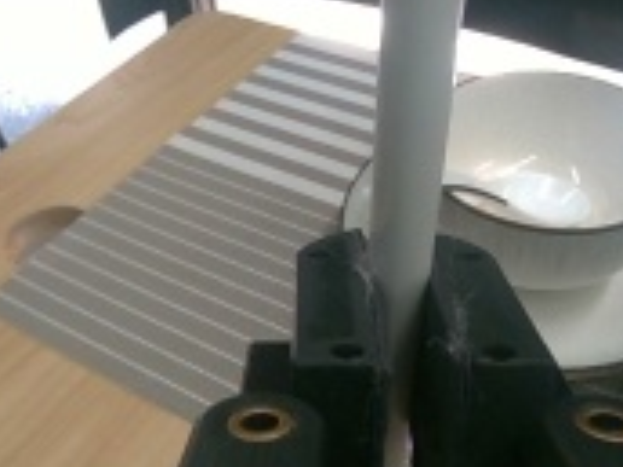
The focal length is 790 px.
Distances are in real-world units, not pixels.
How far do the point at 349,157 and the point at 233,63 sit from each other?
0.136 metres

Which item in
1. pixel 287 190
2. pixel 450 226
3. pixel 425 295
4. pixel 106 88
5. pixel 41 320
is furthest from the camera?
pixel 106 88

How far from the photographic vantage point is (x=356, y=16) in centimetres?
155.9

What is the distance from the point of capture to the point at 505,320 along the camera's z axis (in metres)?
0.084

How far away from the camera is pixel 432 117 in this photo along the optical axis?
0.262 feet

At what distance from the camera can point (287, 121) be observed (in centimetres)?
49.3

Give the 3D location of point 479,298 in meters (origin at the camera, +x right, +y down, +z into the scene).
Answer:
(0.019, 0.008, 0.090)

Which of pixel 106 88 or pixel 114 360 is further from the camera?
pixel 106 88

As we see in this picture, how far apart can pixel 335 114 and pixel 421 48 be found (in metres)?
0.424

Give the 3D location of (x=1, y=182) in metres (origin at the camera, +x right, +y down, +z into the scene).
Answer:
(-0.183, -0.030, 0.469)

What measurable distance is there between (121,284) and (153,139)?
0.122m

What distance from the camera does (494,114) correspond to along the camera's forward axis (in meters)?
0.378

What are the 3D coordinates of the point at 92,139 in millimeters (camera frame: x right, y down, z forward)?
(-136, -58, 496)

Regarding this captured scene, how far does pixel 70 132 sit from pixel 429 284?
0.446 meters

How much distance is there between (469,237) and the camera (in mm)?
322

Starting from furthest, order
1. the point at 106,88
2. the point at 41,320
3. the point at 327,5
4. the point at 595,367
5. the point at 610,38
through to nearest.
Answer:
the point at 327,5, the point at 610,38, the point at 106,88, the point at 41,320, the point at 595,367

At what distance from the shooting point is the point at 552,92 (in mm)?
379

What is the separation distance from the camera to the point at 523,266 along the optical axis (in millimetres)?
318

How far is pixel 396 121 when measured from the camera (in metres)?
0.080

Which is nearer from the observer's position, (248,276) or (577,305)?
(577,305)

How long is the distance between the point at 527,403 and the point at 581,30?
138.1cm

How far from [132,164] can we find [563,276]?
10.43 inches

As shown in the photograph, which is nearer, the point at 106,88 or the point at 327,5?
the point at 106,88
